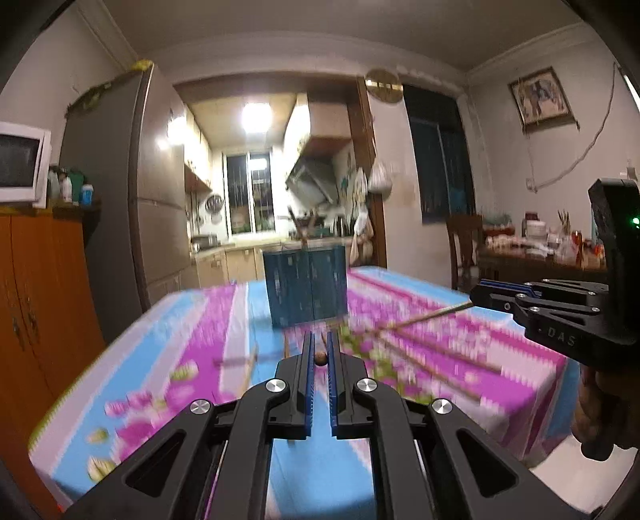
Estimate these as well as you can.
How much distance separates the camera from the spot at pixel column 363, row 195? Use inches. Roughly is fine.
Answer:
Around 68 inches.
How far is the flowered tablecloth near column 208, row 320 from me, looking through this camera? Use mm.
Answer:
487 millimeters, roughly.
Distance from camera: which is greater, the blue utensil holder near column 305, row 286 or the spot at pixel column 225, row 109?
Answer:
the spot at pixel column 225, row 109
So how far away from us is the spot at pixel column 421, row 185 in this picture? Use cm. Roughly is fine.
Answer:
179 centimeters or so.
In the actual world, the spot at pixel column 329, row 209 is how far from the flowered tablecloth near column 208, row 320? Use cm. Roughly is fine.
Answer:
My estimate is 237 centimeters.
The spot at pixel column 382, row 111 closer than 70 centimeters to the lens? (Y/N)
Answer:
N.
